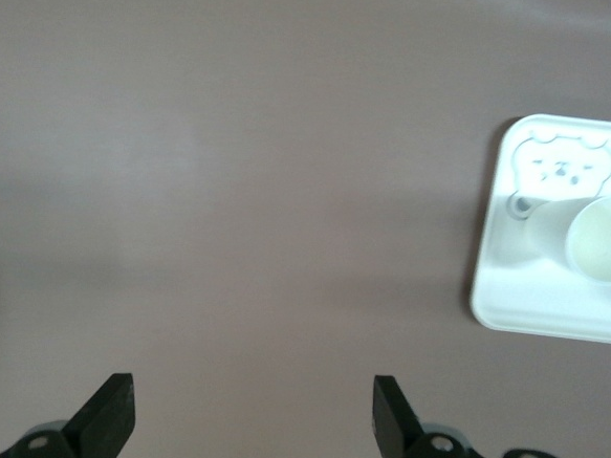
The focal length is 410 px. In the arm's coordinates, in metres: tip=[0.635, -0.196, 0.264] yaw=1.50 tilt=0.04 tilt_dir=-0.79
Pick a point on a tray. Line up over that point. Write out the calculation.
Tray: pixel (527, 290)
Spot straight below the gripper: (276, 271)
Error right in the picture: about 0.266 m
Error up in the picture: about -0.023 m
Picture right, in the arm's axes = (cos(yaw), sin(yaw)) = (cos(1.50), sin(1.50)) = (0.071, 0.997)
Picture up, in the arm's axes = (-sin(yaw), cos(yaw)) = (-0.997, 0.071)
Move = error right * picture right + error up * picture up = 0.266 * (0.071, 0.997) + (-0.023) * (-0.997, 0.071) = (0.042, 0.264) m
Target = tip + move = (0.635, -0.196) + (0.042, 0.264) = (0.677, 0.068) m
Distance to move = sqrt(0.042^2 + 0.264^2) = 0.267 m
Lined up before the move (within 0.02 m)? 0.267 >= 0.02, so no
